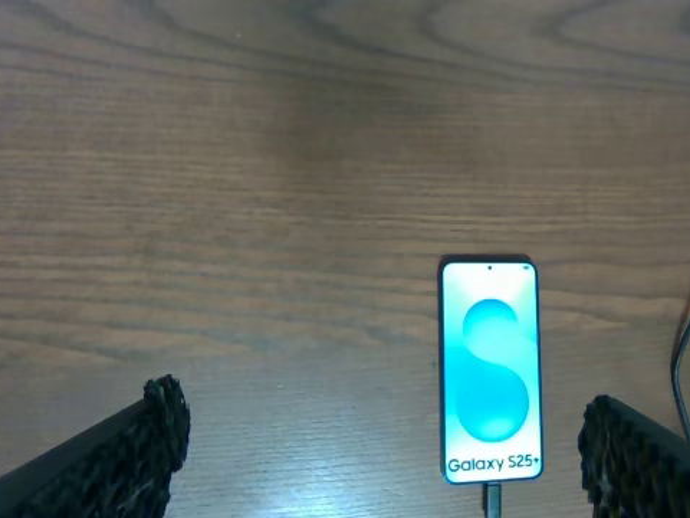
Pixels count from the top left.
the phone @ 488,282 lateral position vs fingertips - 7.6 cm right
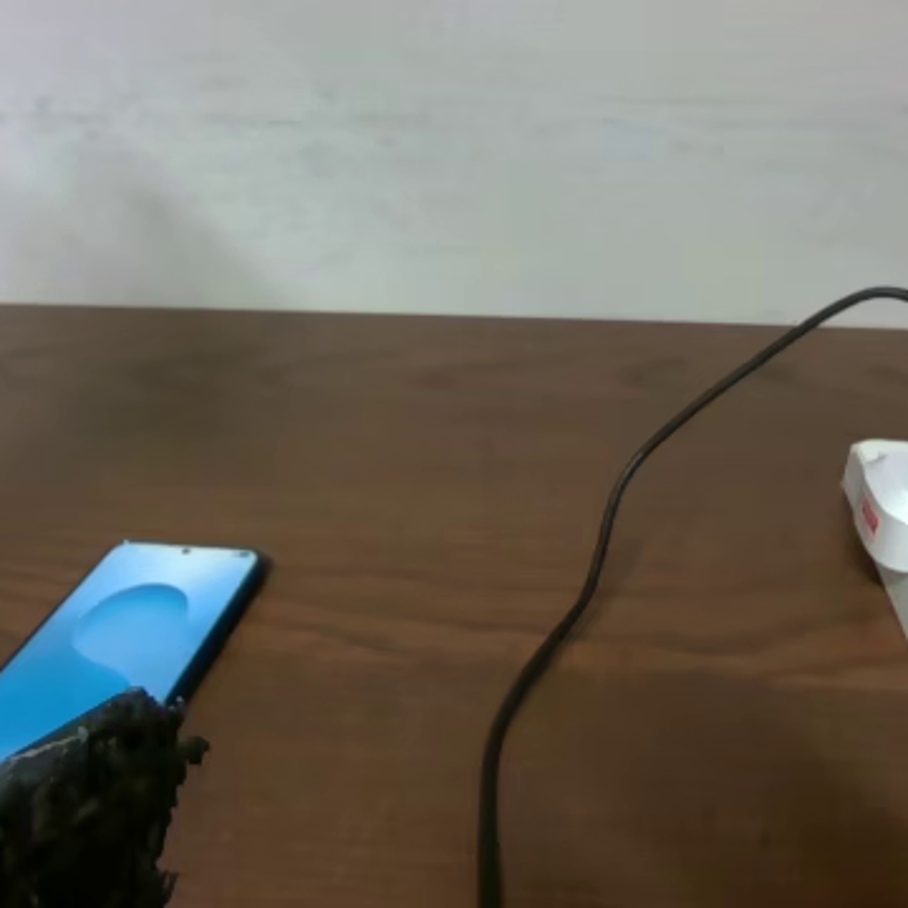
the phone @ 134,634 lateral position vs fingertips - 17.0 cm left
